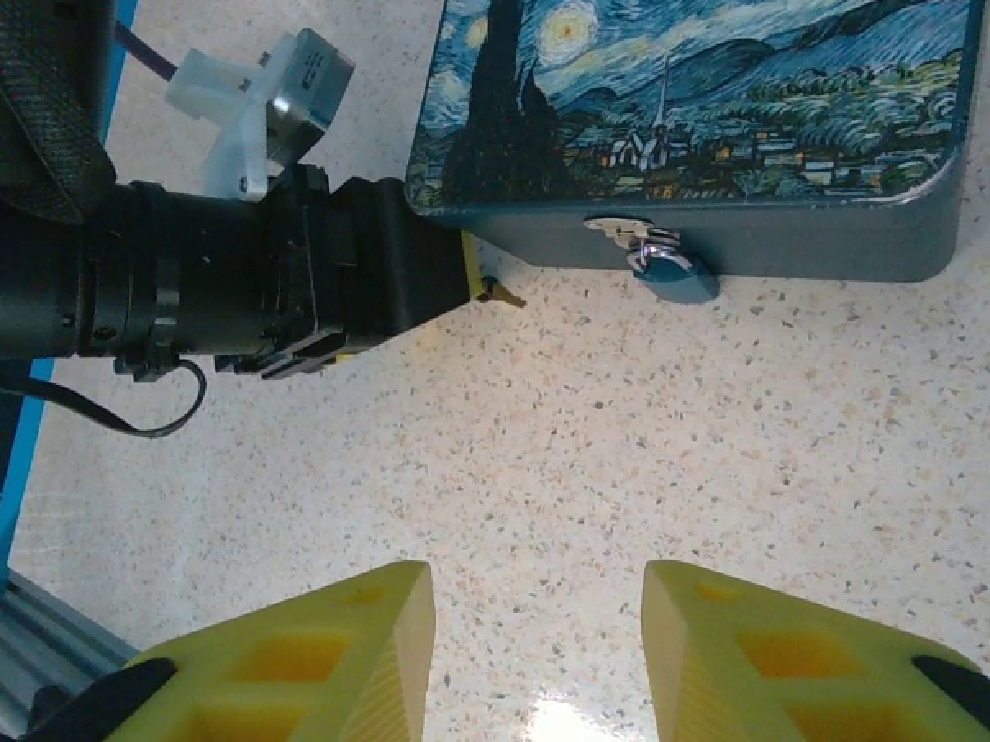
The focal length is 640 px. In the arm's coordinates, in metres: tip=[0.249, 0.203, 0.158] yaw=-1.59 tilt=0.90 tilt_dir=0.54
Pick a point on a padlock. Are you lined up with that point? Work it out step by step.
Padlock: pixel (666, 267)
Going straight down, the gripper lands at: (782, 555)
Offset right in the picture: about -0.020 m
Offset up in the picture: about 0.096 m
Picture right, in the arm's axes = (cos(yaw), sin(yaw)) = (cos(-1.59), sin(-1.59)) = (-0.019, -1.000)
Picture up, in the arm's axes = (-sin(yaw), cos(yaw)) = (1.000, -0.019)
Move = offset right * picture right + offset up * picture up = -0.020 * (-0.019, -1.000) + 0.096 * (1.000, -0.019) = (0.096, 0.018) m
Goal = tip + move = (0.249, 0.203) + (0.096, 0.018) = (0.345, 0.221) m
Distance to move = sqrt(0.096^2 + 0.018^2) = 0.098 m
Lined up (within 0.02 m)? 0.098 >= 0.02, so no
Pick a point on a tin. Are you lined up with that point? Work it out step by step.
Tin: pixel (705, 87)
Going straight down, the gripper lands at: (782, 555)
Offset right in the picture: about 0.012 m (measured parallel to the ground, though from here the point appears left of the landing spot)
Offset up in the picture: about 0.125 m
Picture right, in the arm's axes = (cos(yaw), sin(yaw)) = (cos(-1.59), sin(-1.59)) = (-0.019, -1.000)
Picture up, in the arm's axes = (-sin(yaw), cos(yaw)) = (1.000, -0.019)
Move = offset right * picture right + offset up * picture up = 0.012 * (-0.019, -1.000) + 0.125 * (1.000, -0.019) = (0.125, -0.014) m
Goal = tip + move = (0.249, 0.203) + (0.125, -0.014) = (0.374, 0.189) m
Distance to move = sqrt(0.125^2 + (-0.014)^2) = 0.126 m
Lined up (within 0.02 m)? 0.126 >= 0.02, so no
